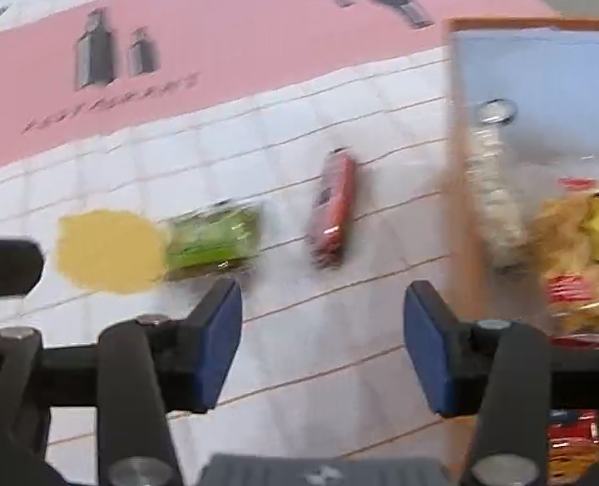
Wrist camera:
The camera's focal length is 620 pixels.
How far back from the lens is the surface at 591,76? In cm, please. 34.2 centimeters.
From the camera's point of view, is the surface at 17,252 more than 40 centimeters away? No.
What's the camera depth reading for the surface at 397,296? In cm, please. 35.4 centimeters.
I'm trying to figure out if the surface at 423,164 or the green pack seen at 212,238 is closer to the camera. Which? The green pack seen at 212,238.
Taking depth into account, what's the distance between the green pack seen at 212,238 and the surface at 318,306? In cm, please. 7.2 centimeters.
